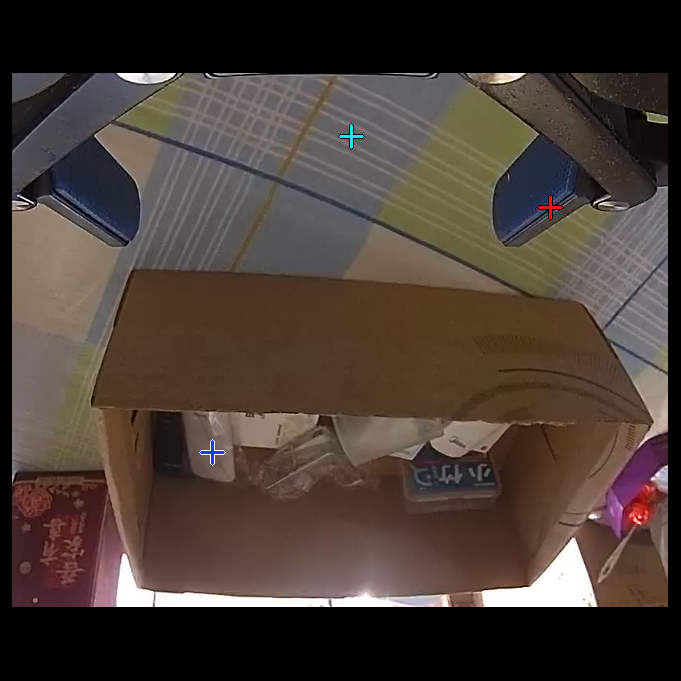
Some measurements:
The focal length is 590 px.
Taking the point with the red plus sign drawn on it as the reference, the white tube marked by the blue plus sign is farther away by 35 cm.
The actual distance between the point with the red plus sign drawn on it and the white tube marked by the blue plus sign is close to 39 cm.
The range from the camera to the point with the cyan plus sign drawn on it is 35 cm.
